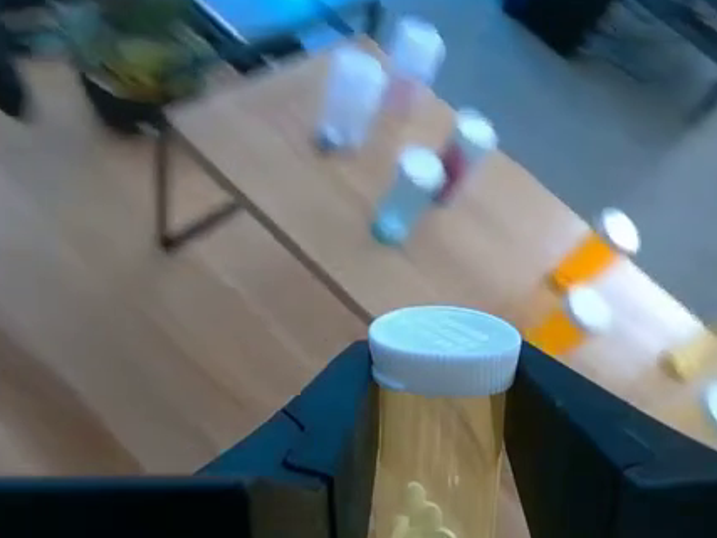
Input: how far away is the point at (168, 412) from the camera in this shot
Output: The point at (168, 412) sits about 38.9 centimeters away.
Input: how far away is the point at (643, 170) from the camera in this shot
Output: The point at (643, 170) sits about 222.8 centimeters away.
Input: how far away is the point at (548, 456) from the camera in this shot
Output: The point at (548, 456) sits about 7.7 centimeters away.
Input: how far away is the point at (543, 9) from the camera in this shot
Output: The point at (543, 9) sits about 252.8 centimeters away.
Input: how far away is the point at (19, 153) from the camera in this shot
Output: The point at (19, 153) sits about 46.5 centimeters away.
Input: how far away is the point at (507, 263) from the camera in this shot
Output: The point at (507, 263) sits about 36.1 centimeters away.
Input: distance from the point at (19, 153) to the point at (168, 412)?
Output: I'd say 25.7 centimeters.
